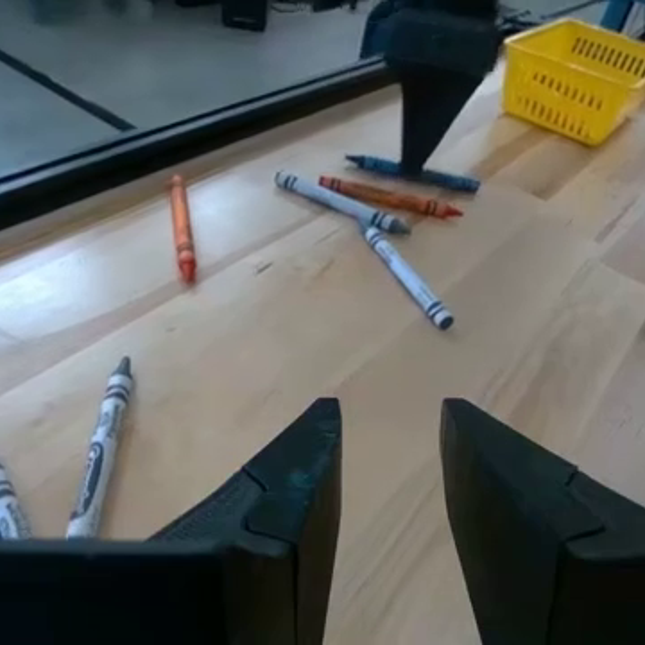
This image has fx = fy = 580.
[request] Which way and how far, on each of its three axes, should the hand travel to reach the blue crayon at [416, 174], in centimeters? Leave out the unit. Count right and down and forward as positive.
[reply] +3.7, -1.9, +30.2
